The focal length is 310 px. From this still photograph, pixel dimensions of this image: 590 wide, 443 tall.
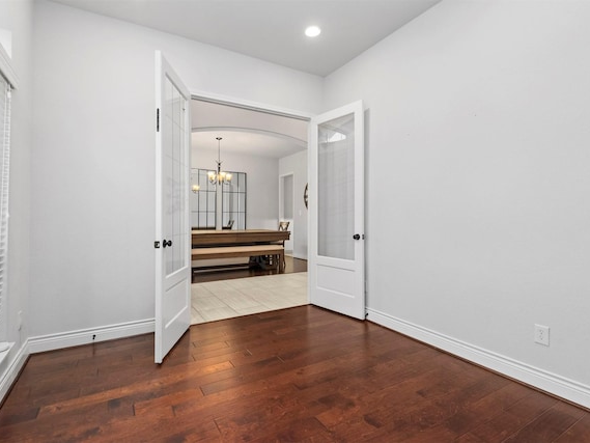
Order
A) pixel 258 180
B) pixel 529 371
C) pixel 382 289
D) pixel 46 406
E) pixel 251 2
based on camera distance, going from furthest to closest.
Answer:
pixel 258 180 > pixel 382 289 > pixel 251 2 > pixel 529 371 > pixel 46 406

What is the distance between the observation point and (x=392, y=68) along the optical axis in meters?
2.96

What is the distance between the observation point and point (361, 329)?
2.92 m

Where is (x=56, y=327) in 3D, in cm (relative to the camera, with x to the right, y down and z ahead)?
(-192, 85, 238)

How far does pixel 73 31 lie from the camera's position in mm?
2432

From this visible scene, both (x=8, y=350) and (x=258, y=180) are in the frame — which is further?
(x=258, y=180)

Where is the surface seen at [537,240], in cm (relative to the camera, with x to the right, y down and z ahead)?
(152, 12, 197)

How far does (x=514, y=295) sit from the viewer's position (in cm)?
208

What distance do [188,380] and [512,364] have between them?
2.14m

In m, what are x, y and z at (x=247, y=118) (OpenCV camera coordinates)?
(-0.77, -1.65, 4.88)

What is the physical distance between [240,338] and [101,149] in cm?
200

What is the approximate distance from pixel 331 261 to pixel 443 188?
1422mm

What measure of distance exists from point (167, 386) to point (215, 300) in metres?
1.97

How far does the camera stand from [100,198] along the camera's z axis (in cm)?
253

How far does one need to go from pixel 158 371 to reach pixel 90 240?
4.10ft

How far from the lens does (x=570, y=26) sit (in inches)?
72.1

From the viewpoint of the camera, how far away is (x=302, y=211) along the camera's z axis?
837 cm

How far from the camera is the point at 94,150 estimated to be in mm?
2507

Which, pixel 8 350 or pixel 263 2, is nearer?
pixel 8 350

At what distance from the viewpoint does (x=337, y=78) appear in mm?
3632

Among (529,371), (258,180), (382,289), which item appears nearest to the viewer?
(529,371)

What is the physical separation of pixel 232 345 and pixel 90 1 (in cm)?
299
